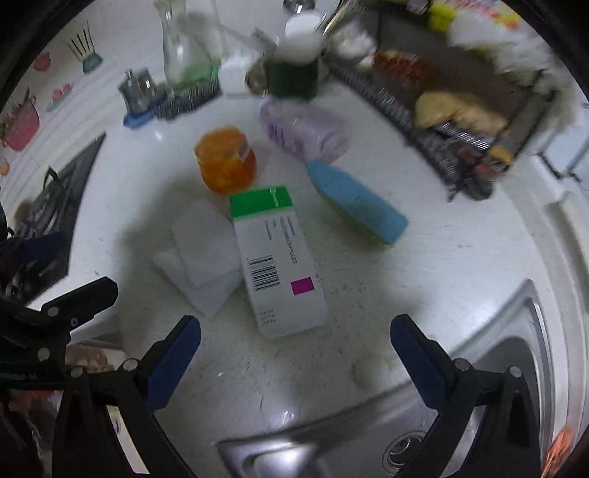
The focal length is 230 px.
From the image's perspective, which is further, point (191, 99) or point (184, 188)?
point (191, 99)

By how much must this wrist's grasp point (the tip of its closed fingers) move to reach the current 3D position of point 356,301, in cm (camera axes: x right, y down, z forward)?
(4.6, 0.4, 4.5)

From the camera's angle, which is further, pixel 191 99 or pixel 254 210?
pixel 191 99

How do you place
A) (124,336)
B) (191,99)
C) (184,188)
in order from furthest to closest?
(191,99)
(184,188)
(124,336)

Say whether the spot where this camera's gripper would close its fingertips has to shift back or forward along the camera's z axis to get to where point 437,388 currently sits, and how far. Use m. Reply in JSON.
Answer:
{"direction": "back", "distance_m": 0.072}

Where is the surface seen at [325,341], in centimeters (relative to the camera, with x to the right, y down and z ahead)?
(2.1, 7.0, 16.3)

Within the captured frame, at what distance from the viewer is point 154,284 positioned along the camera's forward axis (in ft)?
0.626

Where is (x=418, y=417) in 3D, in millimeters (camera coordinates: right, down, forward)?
(100, 139, 127)

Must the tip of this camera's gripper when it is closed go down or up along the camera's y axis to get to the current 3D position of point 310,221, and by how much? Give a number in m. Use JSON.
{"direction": "up", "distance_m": 0.064}

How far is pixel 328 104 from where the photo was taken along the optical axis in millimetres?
290

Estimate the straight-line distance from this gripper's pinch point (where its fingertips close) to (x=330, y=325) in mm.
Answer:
50

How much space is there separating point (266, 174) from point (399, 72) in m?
0.279

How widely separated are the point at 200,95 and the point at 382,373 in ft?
1.633

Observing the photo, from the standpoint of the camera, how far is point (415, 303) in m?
0.168

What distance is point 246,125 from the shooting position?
0.918 ft

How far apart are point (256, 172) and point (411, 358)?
228mm

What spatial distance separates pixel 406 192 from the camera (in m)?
0.215

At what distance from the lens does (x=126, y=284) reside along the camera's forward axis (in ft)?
0.631

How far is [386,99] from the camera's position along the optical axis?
269 millimetres

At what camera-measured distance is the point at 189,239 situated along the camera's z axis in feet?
0.681

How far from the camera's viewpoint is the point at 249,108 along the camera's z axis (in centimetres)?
30.1

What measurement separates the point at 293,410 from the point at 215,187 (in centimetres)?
21.7

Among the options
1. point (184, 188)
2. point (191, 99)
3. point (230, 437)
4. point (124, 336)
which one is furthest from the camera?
point (191, 99)

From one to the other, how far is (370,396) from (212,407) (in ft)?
0.423

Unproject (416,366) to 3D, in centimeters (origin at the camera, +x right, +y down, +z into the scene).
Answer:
(5.0, 4.9, 7.6)

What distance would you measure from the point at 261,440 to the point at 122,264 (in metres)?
0.237

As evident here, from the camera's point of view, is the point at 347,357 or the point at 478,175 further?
the point at 478,175
